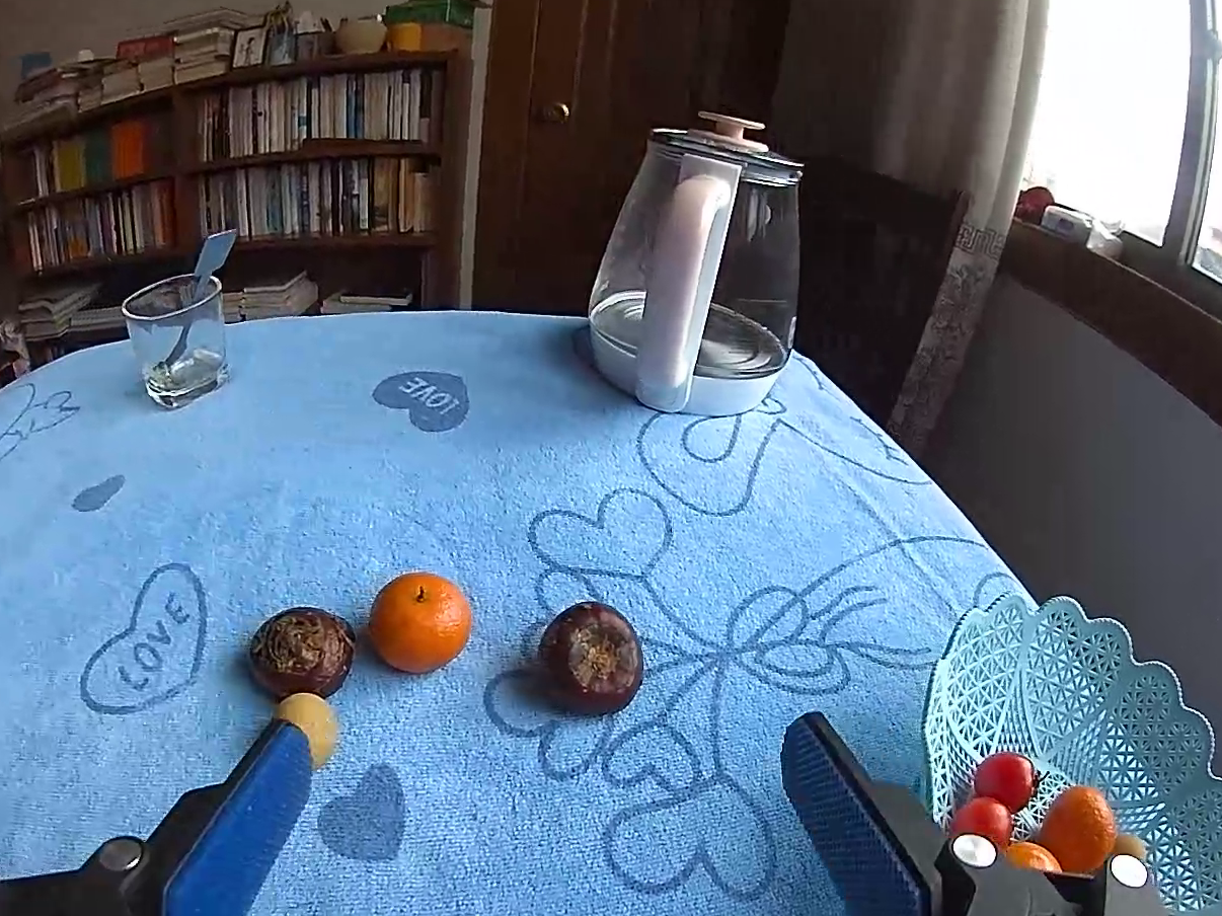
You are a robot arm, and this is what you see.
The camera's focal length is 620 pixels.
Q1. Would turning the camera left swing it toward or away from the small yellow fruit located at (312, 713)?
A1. Toward

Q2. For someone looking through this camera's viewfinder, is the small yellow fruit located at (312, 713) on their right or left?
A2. Left

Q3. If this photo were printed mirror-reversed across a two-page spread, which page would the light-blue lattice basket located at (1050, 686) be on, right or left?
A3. Left

